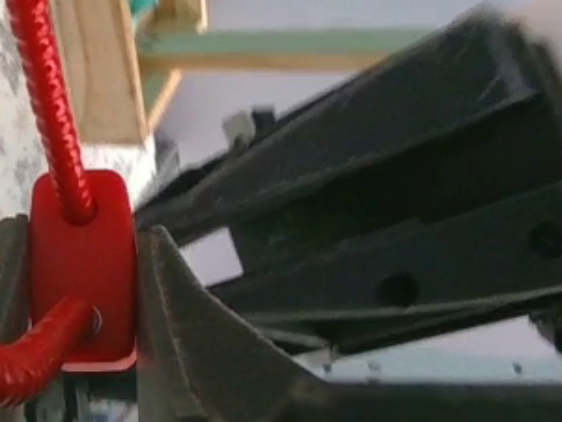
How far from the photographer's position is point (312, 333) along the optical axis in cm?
22.2

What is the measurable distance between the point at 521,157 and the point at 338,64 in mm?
426

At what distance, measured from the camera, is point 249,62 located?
24.74 inches

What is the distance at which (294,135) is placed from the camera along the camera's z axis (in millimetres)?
201

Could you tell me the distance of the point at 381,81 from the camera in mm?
199

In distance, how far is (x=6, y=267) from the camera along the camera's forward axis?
11.2 centimetres

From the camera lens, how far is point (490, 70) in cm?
19.3

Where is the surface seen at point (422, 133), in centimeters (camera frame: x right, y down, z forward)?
(3.1, -1.8, 19.6)

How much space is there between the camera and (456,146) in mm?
205

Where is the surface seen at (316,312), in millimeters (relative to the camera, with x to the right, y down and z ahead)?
(7, 23, 195)

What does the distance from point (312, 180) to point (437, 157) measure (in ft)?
0.104

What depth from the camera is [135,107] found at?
21.72 inches

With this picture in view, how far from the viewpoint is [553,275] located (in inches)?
7.44

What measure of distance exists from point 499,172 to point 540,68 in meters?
0.026

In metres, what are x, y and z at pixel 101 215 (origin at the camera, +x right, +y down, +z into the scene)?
(-0.029, 0.001, 0.128)

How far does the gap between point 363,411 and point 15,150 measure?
47.2 cm
